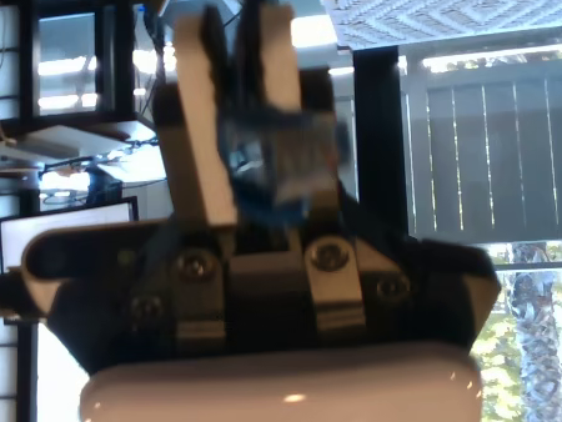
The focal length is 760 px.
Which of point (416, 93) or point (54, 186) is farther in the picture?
point (416, 93)

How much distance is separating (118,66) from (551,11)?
4.006ft

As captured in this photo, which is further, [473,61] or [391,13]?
[473,61]

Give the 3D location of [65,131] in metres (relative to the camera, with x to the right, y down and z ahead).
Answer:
(-0.486, -0.179, 1.724)

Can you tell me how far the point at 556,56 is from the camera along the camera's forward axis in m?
3.172

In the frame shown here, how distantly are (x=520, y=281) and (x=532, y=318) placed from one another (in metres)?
0.157

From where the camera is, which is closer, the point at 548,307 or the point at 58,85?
the point at 58,85

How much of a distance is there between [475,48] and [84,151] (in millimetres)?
1888

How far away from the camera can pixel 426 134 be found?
10.625 ft

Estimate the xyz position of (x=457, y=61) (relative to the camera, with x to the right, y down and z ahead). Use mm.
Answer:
(746, -629, 3253)

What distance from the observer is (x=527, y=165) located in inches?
126.11

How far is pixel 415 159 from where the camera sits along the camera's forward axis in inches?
127.52

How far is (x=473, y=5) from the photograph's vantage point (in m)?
2.087

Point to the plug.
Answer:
(292,156)

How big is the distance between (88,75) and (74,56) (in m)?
0.071

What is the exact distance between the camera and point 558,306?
119.31 inches

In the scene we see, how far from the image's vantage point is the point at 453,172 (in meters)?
3.240

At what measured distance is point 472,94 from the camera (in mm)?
3234
